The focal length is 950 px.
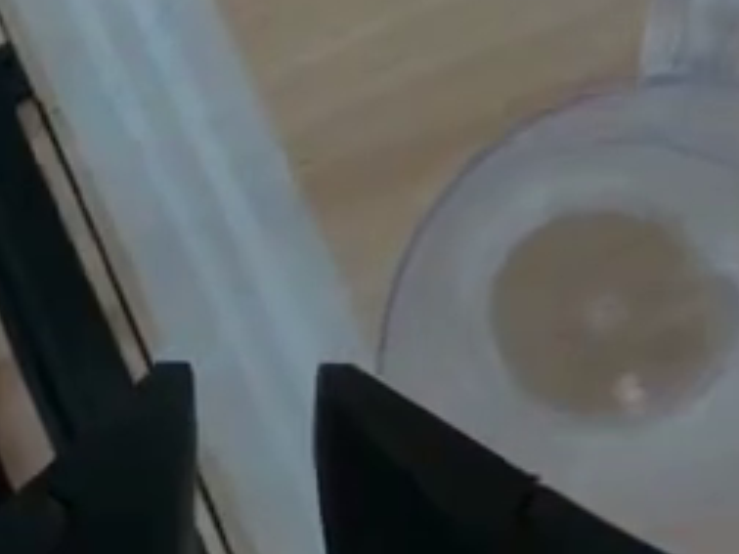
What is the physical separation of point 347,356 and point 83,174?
0.245ft

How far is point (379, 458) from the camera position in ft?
0.275

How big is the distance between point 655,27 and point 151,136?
0.108 m

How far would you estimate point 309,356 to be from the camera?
213mm

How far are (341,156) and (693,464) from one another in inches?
3.71

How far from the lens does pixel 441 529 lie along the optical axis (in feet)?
0.237

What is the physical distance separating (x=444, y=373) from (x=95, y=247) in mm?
85

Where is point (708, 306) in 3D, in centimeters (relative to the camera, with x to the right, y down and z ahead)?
(6.5, 0.6, 20.3)

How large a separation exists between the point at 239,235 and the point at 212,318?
2.0cm

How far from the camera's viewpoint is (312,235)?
0.211m

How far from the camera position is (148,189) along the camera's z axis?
0.704 feet

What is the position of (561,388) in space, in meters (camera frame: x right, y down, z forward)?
(0.038, 0.023, 0.207)

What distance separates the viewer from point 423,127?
20.7 cm

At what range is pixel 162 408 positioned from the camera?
89mm

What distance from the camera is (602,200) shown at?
0.669ft

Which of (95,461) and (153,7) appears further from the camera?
(153,7)

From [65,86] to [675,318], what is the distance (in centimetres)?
14.1

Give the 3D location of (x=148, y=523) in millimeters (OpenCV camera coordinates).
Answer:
(-16, 18, 67)

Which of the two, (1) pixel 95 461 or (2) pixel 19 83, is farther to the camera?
(2) pixel 19 83

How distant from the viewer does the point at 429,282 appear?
20.9 centimetres

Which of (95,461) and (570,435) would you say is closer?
(95,461)
